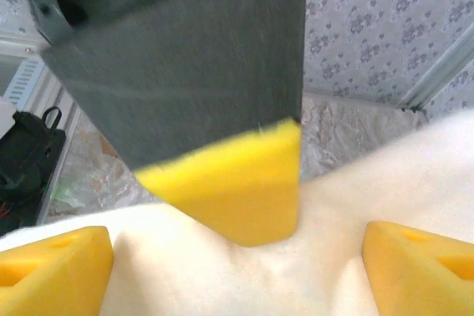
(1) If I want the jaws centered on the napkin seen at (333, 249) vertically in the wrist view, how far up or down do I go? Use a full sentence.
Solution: The vertical component of the napkin seen at (333, 249)'s offset from the gripper axis, in the wrist image, is 0.3 centimeters down.
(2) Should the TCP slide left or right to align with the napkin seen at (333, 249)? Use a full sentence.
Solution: From the hand's current position, the napkin seen at (333, 249) is to the right.
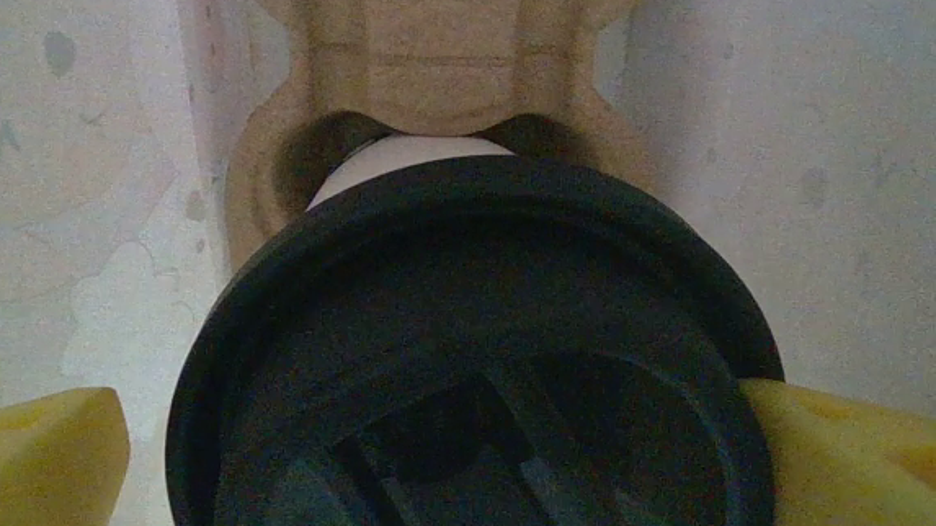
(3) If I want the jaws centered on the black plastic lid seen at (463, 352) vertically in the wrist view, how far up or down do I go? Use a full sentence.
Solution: The vertical component of the black plastic lid seen at (463, 352)'s offset from the gripper axis, in the wrist image, is 1.8 centimeters up.
